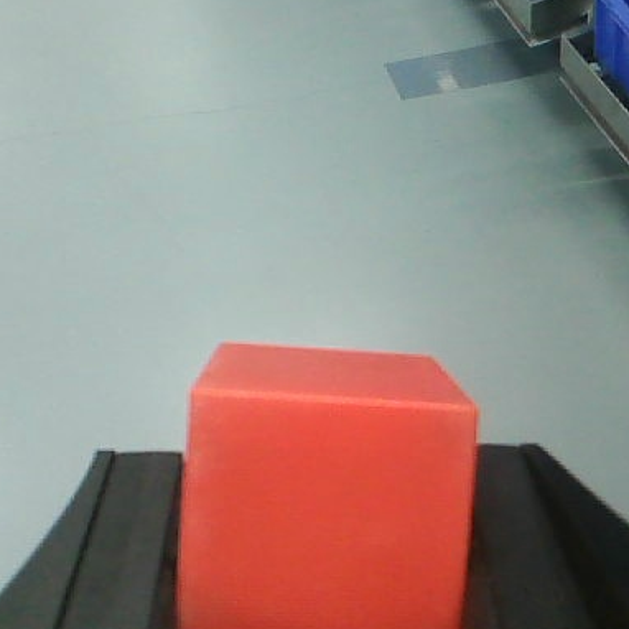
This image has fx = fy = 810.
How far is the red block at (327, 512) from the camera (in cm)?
8.7
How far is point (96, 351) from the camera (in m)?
1.418
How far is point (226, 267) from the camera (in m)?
1.452
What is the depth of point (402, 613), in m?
0.090
